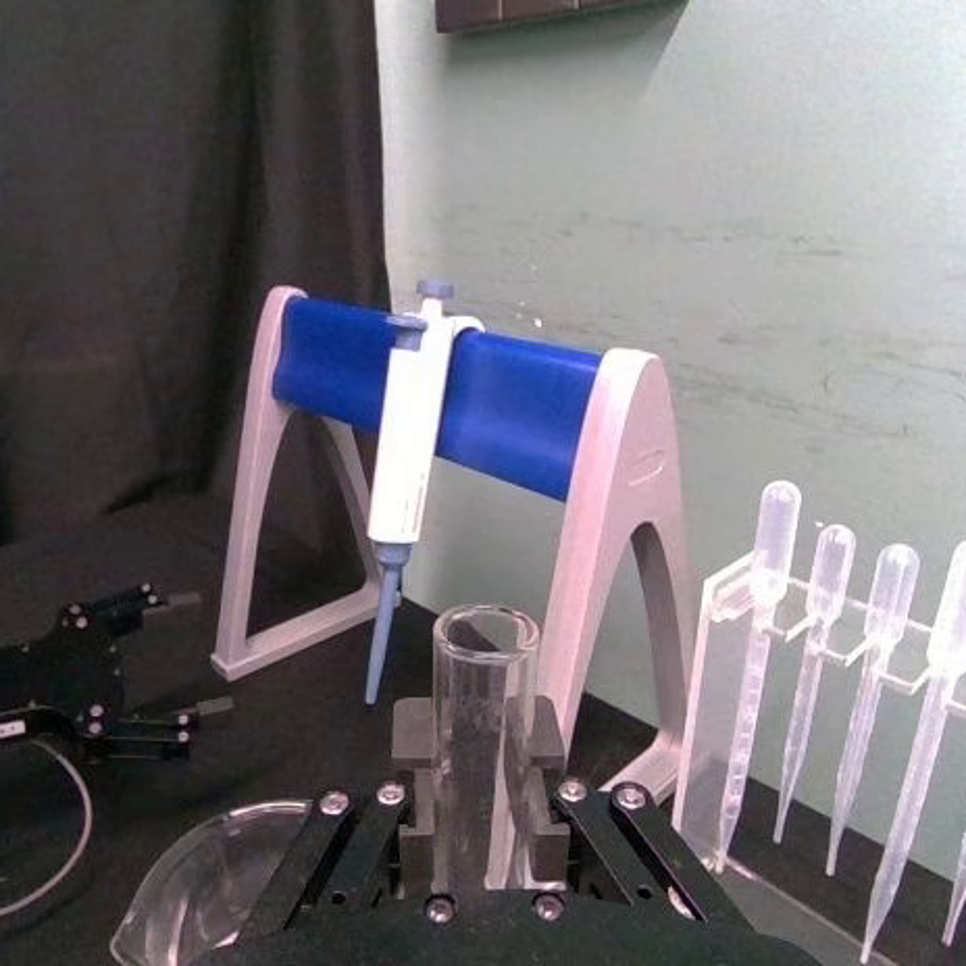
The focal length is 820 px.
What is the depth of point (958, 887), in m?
0.315
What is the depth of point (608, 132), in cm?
76.2
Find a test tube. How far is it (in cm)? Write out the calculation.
Position in the image: (475, 631)
Opposite edges: (436, 749), (527, 749)
Size in the image = 527 - 436 = 91 px
Physical size ≈ 1.6 cm
Distance = focal length · physical size / size in the image = 820 · 1.6 / 91 = 14.4 cm
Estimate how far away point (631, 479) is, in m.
0.366
